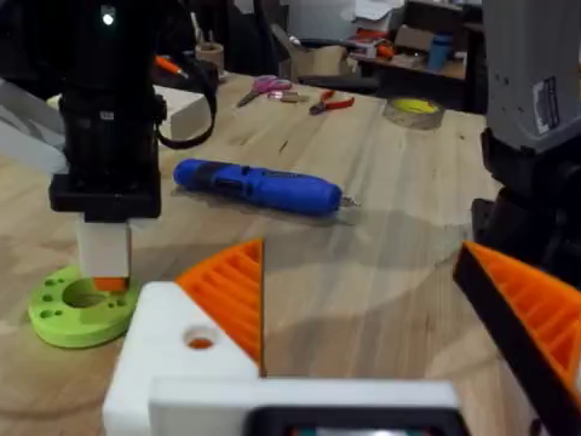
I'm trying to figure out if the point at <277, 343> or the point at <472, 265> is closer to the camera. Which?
The point at <472, 265>
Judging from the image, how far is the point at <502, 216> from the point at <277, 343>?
28 centimetres
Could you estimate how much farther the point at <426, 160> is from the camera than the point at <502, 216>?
23 centimetres
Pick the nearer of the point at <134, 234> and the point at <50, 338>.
The point at <50, 338>
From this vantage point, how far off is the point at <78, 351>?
33 centimetres
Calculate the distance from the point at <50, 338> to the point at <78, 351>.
2 centimetres
